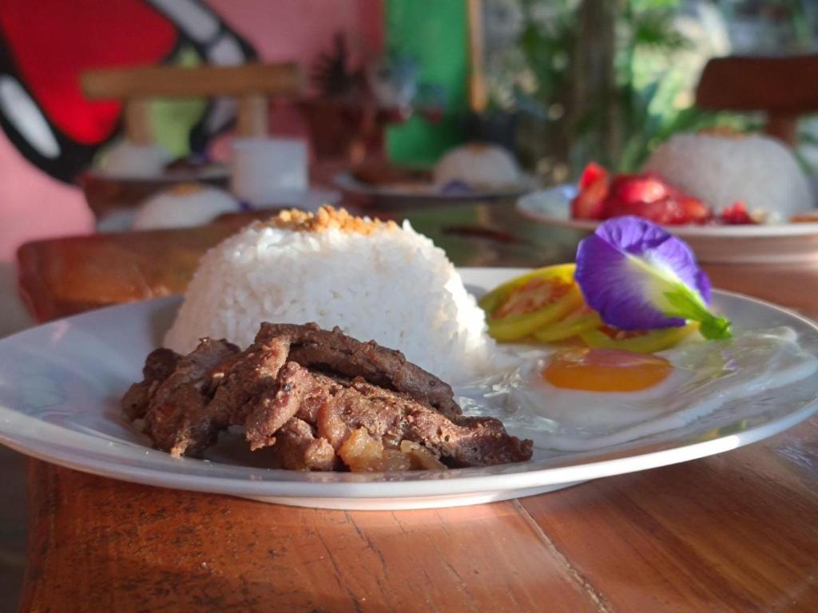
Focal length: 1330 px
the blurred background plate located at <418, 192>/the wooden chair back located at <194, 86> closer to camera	blurred background plate
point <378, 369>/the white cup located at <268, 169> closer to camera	point <378, 369>
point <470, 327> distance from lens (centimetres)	92.1
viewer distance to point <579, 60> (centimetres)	267.0
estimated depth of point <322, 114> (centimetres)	284.6
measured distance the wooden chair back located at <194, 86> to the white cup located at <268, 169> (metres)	0.462
